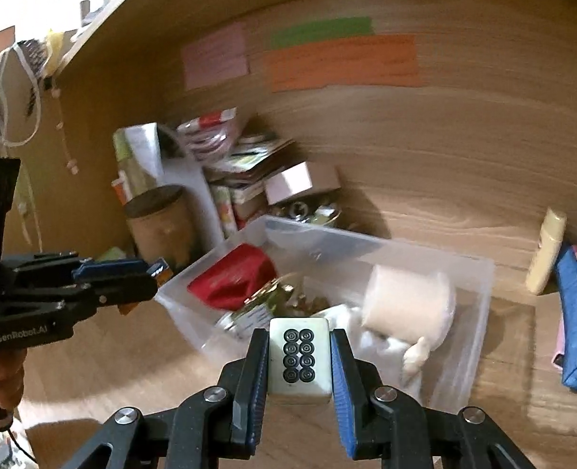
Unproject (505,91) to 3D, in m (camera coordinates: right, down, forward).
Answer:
(0.224, -0.160, 0.220)

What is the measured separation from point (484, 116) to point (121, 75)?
22.36 inches

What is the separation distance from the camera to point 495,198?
281 millimetres

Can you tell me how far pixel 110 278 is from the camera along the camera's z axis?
0.157 metres

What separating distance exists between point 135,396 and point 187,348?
0.078 meters

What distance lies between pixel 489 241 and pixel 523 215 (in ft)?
0.193

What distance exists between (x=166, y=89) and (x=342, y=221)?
423 mm

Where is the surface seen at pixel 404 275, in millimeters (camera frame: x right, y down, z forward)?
(90, 30, 214)

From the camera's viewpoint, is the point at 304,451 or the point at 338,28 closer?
the point at 304,451

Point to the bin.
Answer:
[475, 325]

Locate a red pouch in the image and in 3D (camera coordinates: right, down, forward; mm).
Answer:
[233,275], at (-49, 36, 257)

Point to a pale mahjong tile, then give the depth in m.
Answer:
(298, 354), 0.107 m

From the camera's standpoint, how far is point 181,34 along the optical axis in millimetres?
388

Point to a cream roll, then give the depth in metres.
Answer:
[407, 304], 0.200 metres

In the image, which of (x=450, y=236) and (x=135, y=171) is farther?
(x=135, y=171)

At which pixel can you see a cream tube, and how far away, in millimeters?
(548,249), 220 millimeters

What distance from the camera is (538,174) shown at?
234 millimetres

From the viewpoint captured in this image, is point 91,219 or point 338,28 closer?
point 338,28

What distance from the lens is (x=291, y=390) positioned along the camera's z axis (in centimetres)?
9.6

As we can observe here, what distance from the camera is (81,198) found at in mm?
406

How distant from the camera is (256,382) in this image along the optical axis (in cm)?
8.2

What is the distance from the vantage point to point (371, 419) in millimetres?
66
